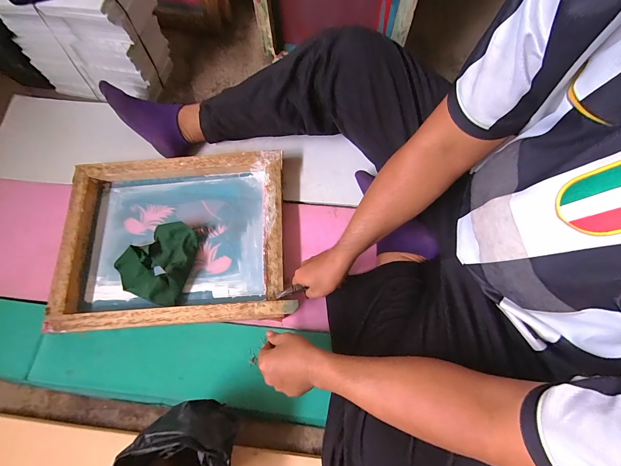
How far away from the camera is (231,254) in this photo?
64.3cm

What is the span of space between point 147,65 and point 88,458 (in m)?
0.826

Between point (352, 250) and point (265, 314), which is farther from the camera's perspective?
point (265, 314)

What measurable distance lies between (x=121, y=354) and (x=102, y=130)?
1.775 ft

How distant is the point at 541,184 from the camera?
266 millimetres

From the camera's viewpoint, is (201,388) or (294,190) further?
(294,190)

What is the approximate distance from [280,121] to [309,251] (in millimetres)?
288

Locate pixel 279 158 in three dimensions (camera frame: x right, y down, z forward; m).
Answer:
(-0.070, -0.170, 0.666)

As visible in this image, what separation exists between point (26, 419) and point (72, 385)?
0.089 m

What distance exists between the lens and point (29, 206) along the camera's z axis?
0.681m

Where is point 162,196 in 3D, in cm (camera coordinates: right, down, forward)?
(-34.5, -8.6, 67.8)

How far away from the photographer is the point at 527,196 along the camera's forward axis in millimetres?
282

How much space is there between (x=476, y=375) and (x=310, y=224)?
40.6 cm

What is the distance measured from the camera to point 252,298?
616 mm

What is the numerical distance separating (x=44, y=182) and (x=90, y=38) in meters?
0.346

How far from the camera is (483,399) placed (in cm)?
32.3

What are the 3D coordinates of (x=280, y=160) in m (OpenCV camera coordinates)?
(-0.067, -0.164, 0.659)

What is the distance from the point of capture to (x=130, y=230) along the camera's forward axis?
25.77 inches

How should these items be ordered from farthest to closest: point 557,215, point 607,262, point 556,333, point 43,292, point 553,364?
point 43,292 > point 553,364 > point 556,333 > point 557,215 > point 607,262

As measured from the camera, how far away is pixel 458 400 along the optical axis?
1.089ft

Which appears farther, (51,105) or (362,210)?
(51,105)

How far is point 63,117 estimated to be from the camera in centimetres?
71.0

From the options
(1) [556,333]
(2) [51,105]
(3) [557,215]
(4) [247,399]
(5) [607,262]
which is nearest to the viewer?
(5) [607,262]
